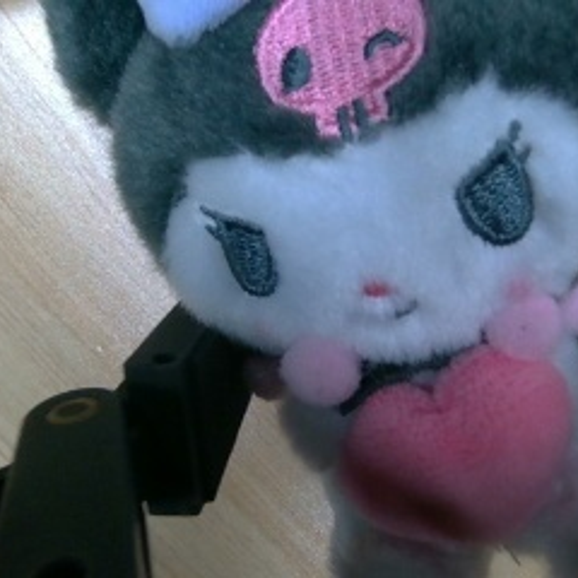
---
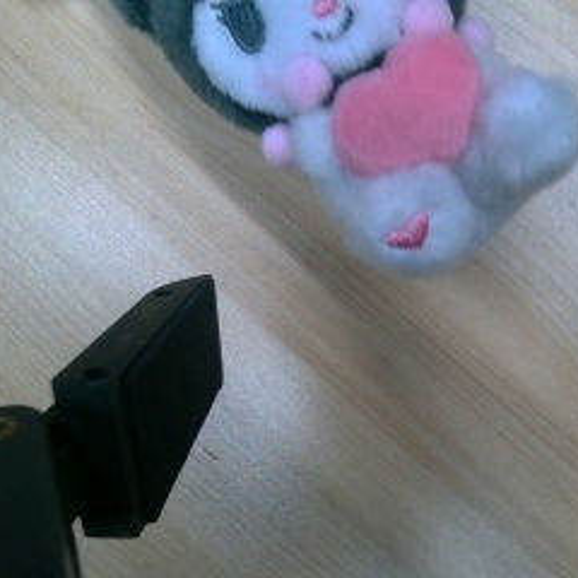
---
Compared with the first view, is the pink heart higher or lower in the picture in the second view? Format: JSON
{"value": "higher"}
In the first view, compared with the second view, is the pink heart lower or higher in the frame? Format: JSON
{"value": "lower"}
